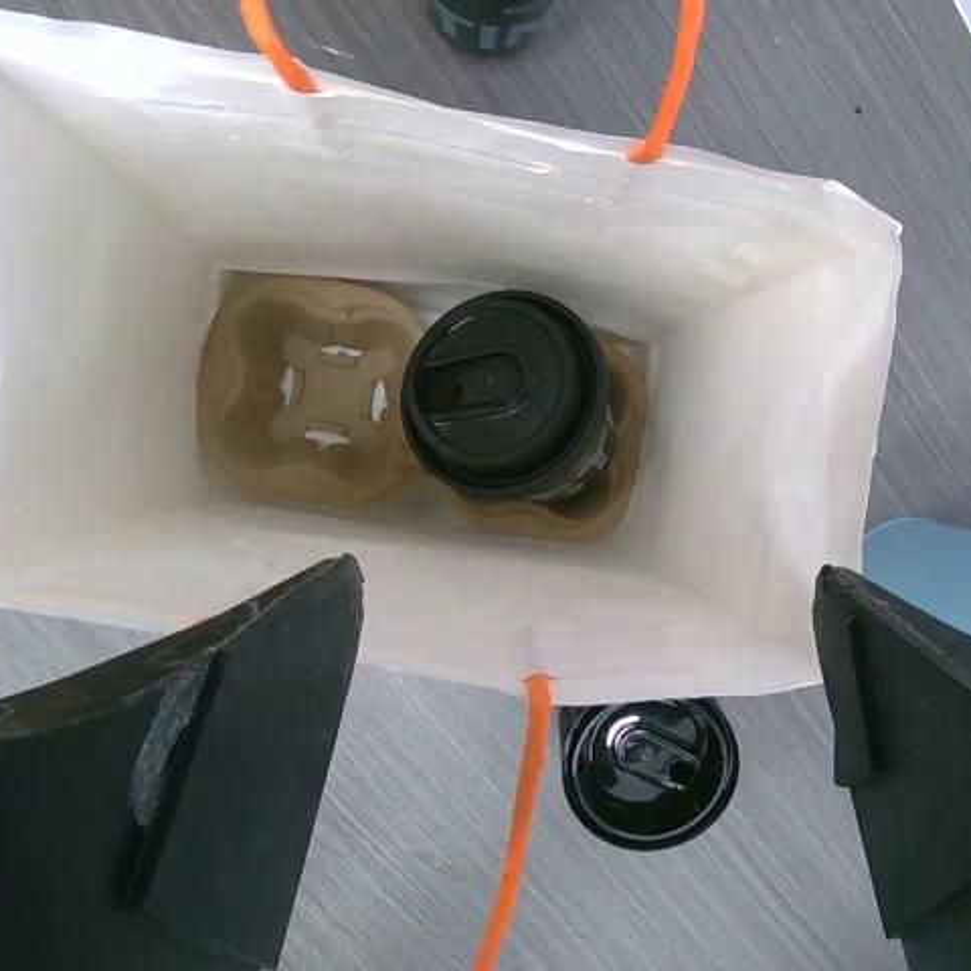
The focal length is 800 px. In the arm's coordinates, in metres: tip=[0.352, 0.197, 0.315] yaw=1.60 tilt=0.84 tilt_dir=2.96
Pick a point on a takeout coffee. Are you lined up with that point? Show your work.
Takeout coffee: at (506, 391)
Going straight down, the gripper lands at: (493, 503)
Offset right in the image ≈ 0.005 m
Offset up in the image ≈ 0.045 m
Image right, in the arm's axes = (cos(yaw), sin(yaw)) = (cos(1.60), sin(1.60)) = (-0.029, 1.000)
Image up, in the arm's axes = (-sin(yaw), cos(yaw)) = (-1.000, -0.029)
Move = offset right × image right + offset up × image up = 0.005 × (-0.029, 1.000) + 0.045 × (-1.000, -0.029) = (-0.045, 0.004) m
Goal = tip + move = (0.352, 0.197) + (-0.045, 0.004) = (0.307, 0.201) m
Distance to move = √((-0.045)² + 0.004²) = 0.045 m
Lined up (within 0.02 m)? 0.045 ≥ 0.02, so no
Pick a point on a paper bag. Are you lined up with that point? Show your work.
Paper bag: at (73, 405)
Going straight down, the gripper lands at: (493, 503)
Offset right in the image ≈ -0.129 m
Offset up in the image ≈ 0.036 m
Image right, in the arm's axes = (cos(yaw), sin(yaw)) = (cos(1.60), sin(1.60)) = (-0.029, 1.000)
Image up, in the arm's axes = (-sin(yaw), cos(yaw)) = (-1.000, -0.029)
Move = offset right × image right + offset up × image up = -0.129 × (-0.029, 1.000) + 0.036 × (-1.000, -0.029) = (-0.032, -0.130) m
Goal = tip + move = (0.352, 0.197) + (-0.032, -0.130) = (0.320, 0.067) m
Distance to move = √((-0.032)² + (-0.130)²) = 0.134 m
Lined up (within 0.02 m)? 0.134 ≥ 0.02, so no
